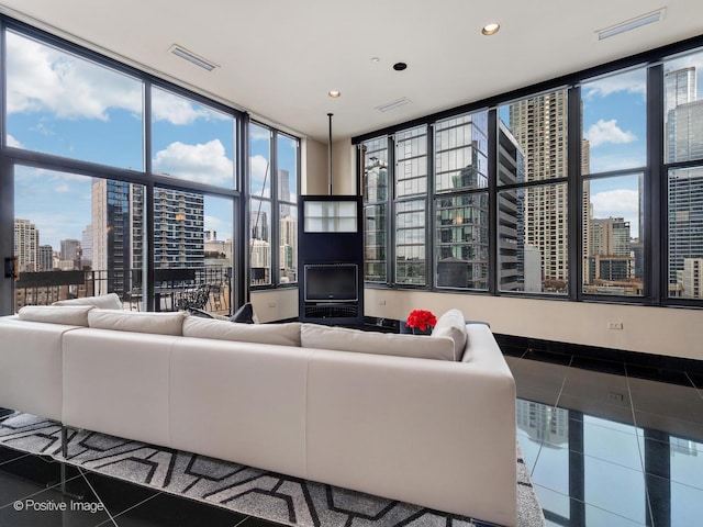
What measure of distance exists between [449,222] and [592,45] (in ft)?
8.20

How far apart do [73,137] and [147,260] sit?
143 centimetres

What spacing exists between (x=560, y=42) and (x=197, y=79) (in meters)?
3.96

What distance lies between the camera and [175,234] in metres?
4.51

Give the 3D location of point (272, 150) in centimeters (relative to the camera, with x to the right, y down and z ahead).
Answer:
(-128, -184, 577)

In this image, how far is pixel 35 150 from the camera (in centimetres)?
331

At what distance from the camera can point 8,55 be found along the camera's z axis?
3156 millimetres

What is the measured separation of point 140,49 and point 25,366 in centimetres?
313

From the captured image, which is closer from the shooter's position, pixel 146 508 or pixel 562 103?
pixel 146 508

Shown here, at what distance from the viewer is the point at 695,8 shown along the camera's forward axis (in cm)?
300

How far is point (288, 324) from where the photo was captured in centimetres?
190

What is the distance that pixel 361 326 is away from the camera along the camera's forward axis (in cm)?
577

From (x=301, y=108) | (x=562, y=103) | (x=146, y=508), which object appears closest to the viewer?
(x=146, y=508)

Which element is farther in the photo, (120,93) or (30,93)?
(120,93)

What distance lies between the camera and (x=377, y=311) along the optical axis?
5.91 m

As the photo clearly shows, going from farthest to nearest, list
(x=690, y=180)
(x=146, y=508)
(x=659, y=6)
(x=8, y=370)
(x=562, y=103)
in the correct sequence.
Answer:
(x=562, y=103)
(x=690, y=180)
(x=659, y=6)
(x=8, y=370)
(x=146, y=508)

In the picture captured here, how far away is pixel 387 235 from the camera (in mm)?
5953

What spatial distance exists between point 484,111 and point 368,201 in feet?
7.40

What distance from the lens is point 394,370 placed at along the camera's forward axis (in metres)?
1.47

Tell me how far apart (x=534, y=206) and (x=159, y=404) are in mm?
4458

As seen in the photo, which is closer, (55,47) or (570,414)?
(570,414)

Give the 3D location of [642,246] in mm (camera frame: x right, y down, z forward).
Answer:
(3083, -181, 3748)

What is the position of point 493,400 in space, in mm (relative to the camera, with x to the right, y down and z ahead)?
(537, 517, 1334)
